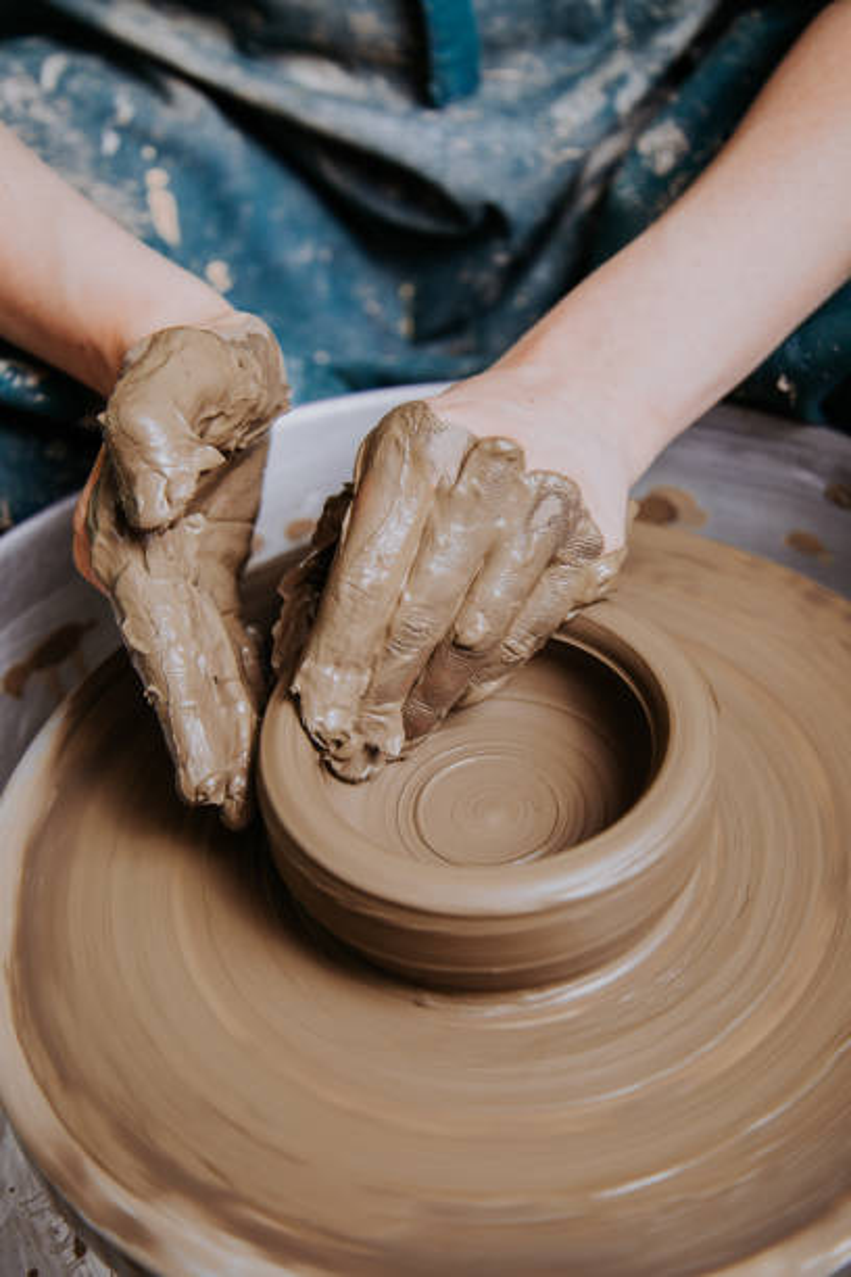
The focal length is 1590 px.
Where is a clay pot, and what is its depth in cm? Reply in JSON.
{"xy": [509, 816], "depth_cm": 59.1}
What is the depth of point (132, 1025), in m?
0.550
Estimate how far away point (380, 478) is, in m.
0.562
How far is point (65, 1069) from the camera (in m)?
0.541
